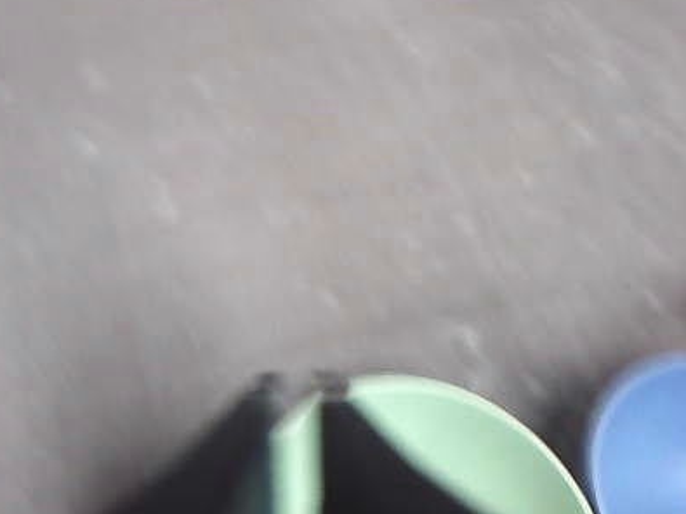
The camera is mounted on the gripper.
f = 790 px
(1) What's the camera depth reading for the point at <379, 148>, in cm?
Solution: 59.1 centimeters.
(2) Could you figure out which of the point at <667, 125> and the point at <84, 266> is farther away?
Solution: The point at <667, 125>.
(3) depth of the point at <214, 315>
(in cm)
Solution: 47.3 centimeters.
(4) Would the point at <91, 32> be farther from the viewpoint than the point at <462, 320>? Write 1 for yes and 0 for no.
Solution: 1
(5) What's the range from the camera to the point at <568, 461>, in cm?
Solution: 44.4 centimeters.
(6) How long would a straight line from the point at <214, 315> to the point at <91, 32> be, in cm?
Solution: 30.5 centimeters.
